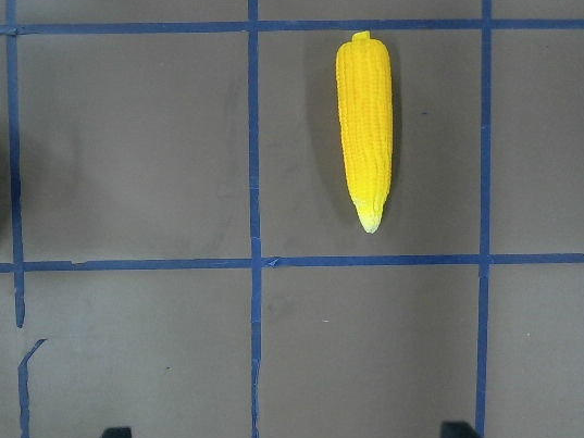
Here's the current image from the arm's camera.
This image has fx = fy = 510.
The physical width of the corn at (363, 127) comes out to 1.9 inches.
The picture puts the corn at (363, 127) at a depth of 18.6 inches.
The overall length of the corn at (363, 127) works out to 7.5 inches.
